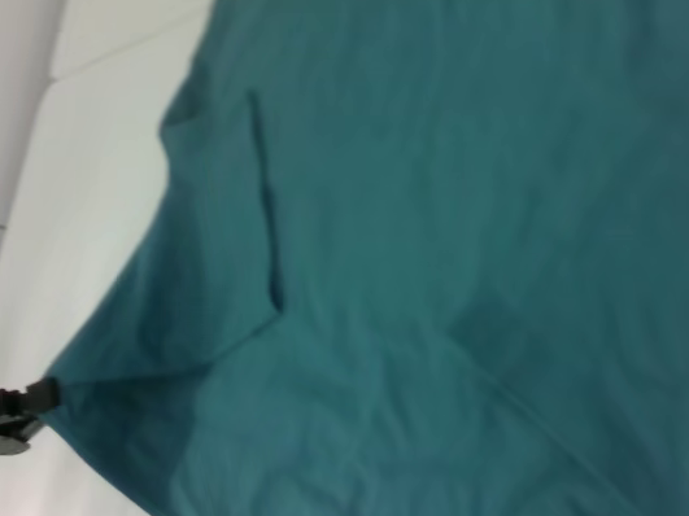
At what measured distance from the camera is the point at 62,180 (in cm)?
80.5

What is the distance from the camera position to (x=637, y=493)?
0.950 feet

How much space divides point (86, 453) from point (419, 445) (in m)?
0.272

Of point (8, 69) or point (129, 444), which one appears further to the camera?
point (8, 69)

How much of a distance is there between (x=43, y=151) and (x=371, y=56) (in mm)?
519

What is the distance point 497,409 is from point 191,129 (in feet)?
1.185

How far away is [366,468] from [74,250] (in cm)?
44.6

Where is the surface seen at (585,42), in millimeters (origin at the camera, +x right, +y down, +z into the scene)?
(111, -100, 362)

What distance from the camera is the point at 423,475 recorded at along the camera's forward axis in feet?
1.205

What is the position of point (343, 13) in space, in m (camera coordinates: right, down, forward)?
(-0.001, -0.159, 0.515)

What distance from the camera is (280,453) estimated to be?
446 mm

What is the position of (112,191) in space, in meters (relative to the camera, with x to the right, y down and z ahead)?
(-0.207, -0.060, 0.713)

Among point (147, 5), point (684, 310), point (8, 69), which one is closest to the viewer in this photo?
point (684, 310)

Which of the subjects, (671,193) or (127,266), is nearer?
(671,193)

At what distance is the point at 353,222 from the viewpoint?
0.451 metres

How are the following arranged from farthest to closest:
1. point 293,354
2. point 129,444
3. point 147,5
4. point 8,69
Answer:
point 8,69 → point 147,5 → point 129,444 → point 293,354

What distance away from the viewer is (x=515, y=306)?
352mm

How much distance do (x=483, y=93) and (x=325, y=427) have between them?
0.195 metres

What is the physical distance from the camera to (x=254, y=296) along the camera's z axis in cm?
50.0

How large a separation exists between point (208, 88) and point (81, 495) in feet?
1.071

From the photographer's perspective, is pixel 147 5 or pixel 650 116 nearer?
pixel 650 116

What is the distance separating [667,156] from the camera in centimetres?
31.6

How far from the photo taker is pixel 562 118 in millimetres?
360
